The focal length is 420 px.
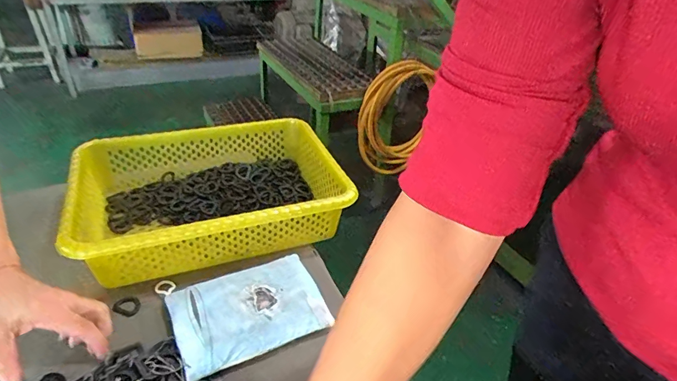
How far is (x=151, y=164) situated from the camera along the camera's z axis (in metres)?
0.68

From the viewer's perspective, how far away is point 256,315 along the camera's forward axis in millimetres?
455

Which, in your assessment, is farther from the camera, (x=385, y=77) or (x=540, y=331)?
(x=385, y=77)

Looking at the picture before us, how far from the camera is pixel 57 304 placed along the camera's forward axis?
1.390 feet

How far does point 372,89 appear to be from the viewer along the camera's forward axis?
1.40m

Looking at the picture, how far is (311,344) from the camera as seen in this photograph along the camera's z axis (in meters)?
0.46

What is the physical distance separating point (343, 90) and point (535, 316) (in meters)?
1.05

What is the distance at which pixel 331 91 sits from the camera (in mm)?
1374

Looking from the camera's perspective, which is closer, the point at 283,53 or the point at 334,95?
the point at 334,95

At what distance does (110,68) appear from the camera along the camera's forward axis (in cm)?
254.3

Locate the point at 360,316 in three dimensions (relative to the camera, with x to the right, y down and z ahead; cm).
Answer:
(1.5, 8.3, 27.8)

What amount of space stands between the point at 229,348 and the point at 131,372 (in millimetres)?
93

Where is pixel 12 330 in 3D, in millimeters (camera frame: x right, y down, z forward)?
(-311, 133, 400)

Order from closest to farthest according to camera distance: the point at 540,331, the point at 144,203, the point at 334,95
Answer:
1. the point at 540,331
2. the point at 144,203
3. the point at 334,95

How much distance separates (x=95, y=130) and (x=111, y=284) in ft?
7.75

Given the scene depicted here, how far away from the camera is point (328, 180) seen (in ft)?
2.10

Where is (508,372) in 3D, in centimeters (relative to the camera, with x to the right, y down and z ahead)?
(19.4, 20.8, 47.8)

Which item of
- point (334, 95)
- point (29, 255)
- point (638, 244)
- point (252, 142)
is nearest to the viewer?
point (638, 244)

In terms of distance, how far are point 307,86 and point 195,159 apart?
75.9 cm

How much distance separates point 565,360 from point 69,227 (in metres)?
0.57

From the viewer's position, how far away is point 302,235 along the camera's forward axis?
0.58m

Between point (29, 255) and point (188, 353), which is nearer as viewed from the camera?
point (188, 353)

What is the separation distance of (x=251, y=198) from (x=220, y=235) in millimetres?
146
